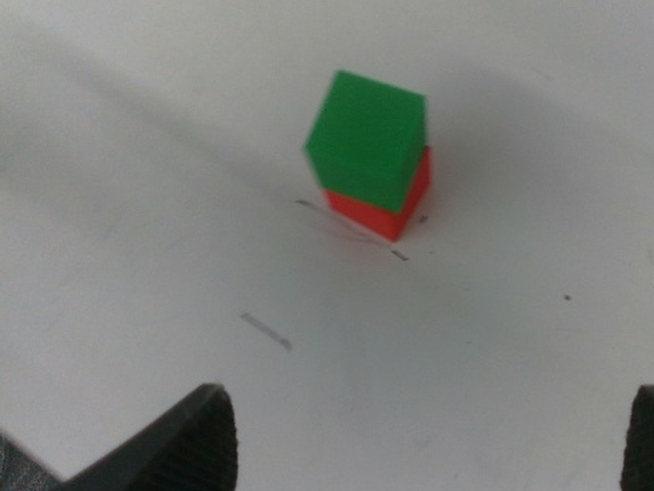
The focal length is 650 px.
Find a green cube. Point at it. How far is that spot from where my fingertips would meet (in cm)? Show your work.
Where the fingertips would meet: pixel (426, 435), depth ≈ 11.9 cm
Green cube: pixel (365, 142), depth ≈ 33.3 cm
Forward = object depth - fingertip depth = 33.3 - 11.9 = 21.4 cm
Right of the fingertips ≈ -1.8 cm
Down from the fingertips ≈ -9.3 cm
Straight-line distance = √(forward² + right² + down²) = √(21.4² + (-1.8)² + (-9.3)²) = 23.4 cm
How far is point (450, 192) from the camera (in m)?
0.43
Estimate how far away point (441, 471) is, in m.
0.38
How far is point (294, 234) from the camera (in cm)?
42.8
